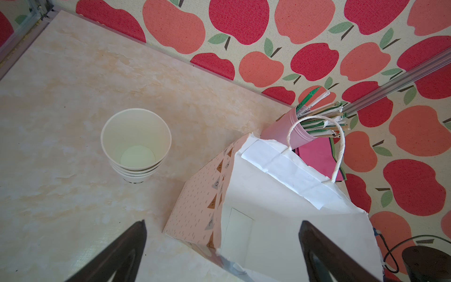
[request] If the two were slid sideways, each keeping its distance from the camera, until they overlapped in the picture, which of the pink tumbler @ 276,132 or the white cup @ 135,136 would be on top?
[reply] The white cup
[request] Always grabbing the leftmost remaining item in view, which of the pink tumbler @ 276,132 or the white cup @ 135,136 gets picked second?
[reply] The pink tumbler
[request] If this photo were flipped top-to-bottom, on which side of centre would the white cup @ 135,136 be: right or left?
[reply] Left
[request] Would it be correct to say the white cup @ 135,136 sits farther from the lens than the pink tumbler @ 276,132?
[reply] No
